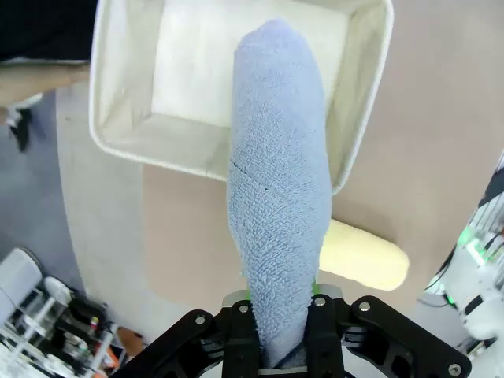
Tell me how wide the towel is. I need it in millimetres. roughly 54 mm
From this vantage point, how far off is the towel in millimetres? roughly 131 mm
